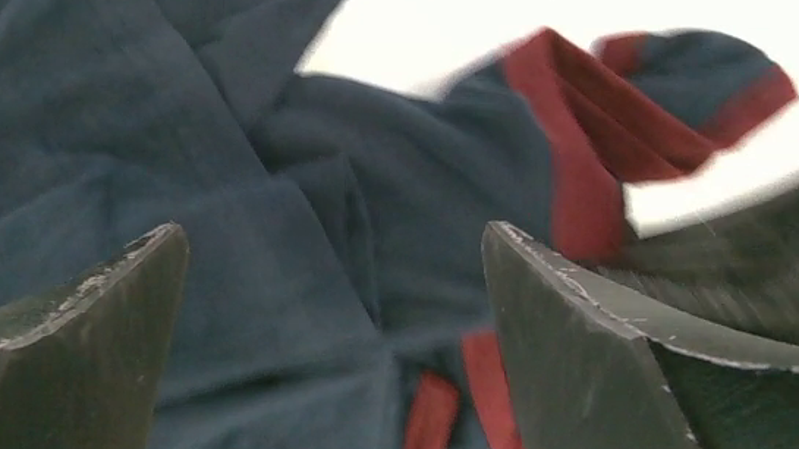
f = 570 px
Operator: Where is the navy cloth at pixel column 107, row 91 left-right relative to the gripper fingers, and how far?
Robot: 8.4 cm to the left
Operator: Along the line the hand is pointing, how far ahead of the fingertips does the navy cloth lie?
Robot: Approximately 8.8 cm
